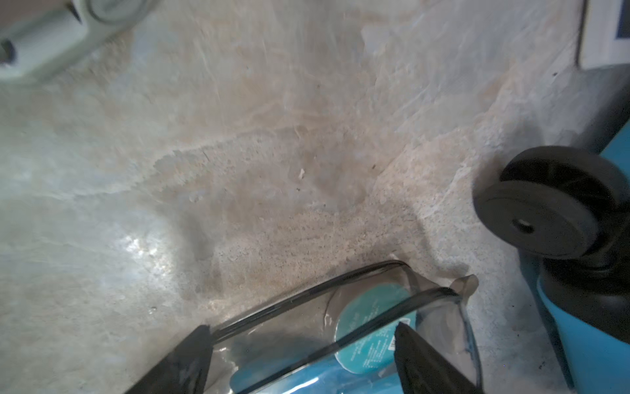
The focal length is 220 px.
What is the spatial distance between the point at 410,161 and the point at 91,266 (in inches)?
6.99

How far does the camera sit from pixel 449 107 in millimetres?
142

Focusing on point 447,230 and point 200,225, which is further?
point 447,230

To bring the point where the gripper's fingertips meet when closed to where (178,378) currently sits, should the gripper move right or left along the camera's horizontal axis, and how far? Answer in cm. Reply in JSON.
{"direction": "left", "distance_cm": 3.9}

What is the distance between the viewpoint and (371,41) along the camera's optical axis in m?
0.119

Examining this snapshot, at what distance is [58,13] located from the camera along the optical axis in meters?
0.080

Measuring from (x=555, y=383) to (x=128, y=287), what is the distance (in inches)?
17.50

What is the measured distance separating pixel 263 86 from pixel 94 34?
6.5 cm

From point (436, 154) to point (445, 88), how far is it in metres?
0.038

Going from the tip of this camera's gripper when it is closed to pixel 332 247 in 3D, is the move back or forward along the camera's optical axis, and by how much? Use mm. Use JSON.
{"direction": "forward", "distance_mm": 42}

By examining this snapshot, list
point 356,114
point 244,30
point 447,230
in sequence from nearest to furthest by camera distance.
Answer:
1. point 244,30
2. point 356,114
3. point 447,230

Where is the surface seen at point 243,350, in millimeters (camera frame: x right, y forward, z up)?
(-38, 132, -81)

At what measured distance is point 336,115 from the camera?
12.1 cm

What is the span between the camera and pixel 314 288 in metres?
0.139

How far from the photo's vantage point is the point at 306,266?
134 millimetres

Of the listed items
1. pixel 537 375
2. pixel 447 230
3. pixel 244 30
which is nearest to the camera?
pixel 244 30

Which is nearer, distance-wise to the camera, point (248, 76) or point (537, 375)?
point (248, 76)

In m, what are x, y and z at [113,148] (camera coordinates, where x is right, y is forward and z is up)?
(-0.083, 0.094, 0.023)

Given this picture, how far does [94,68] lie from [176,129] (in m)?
0.034

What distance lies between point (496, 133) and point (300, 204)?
0.500ft

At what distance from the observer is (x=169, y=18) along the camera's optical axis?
0.091 m

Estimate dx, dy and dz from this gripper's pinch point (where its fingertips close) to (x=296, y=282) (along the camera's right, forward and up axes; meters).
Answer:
(-0.006, 0.040, 0.007)

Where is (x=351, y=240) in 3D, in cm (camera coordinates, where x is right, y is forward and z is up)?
(2.8, 14.0, -2.1)

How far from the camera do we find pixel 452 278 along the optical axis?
0.175 meters

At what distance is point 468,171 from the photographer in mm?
158

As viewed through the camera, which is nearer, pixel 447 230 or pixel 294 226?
pixel 294 226

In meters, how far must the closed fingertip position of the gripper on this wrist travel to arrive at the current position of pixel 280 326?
0.049
